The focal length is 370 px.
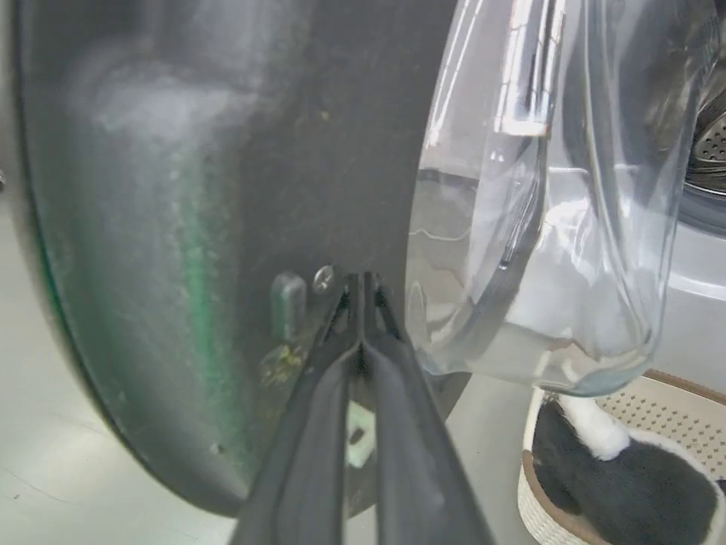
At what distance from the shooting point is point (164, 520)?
538 mm

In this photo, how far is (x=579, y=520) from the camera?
1.462 feet

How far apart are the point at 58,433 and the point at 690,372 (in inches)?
41.01

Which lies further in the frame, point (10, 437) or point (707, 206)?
point (10, 437)

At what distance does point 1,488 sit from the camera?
0.577m

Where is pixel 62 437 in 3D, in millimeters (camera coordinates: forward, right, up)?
(648, -532, -291)

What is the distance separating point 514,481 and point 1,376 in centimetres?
97.8

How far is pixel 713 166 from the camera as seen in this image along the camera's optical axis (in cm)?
62.2

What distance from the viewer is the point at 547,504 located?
1.204 feet

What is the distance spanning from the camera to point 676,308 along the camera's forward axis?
472 mm

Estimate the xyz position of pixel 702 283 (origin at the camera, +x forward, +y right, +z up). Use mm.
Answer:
(449, 435, -15)

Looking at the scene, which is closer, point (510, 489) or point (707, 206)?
point (707, 206)

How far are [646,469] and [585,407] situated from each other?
8.7 centimetres

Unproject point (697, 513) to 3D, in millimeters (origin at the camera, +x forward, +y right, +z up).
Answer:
(370, 358, -259)

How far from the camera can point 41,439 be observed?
64.7 centimetres

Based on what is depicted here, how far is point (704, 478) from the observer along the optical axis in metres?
0.388

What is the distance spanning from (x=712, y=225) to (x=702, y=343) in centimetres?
17.4

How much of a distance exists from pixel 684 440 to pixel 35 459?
3.321 ft

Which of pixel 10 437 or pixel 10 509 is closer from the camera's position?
pixel 10 509

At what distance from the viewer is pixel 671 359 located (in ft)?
1.705

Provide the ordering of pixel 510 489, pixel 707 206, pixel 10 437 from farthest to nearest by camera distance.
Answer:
pixel 10 437 → pixel 510 489 → pixel 707 206

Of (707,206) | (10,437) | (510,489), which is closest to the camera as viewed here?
(707,206)

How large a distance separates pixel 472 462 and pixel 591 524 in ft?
0.531
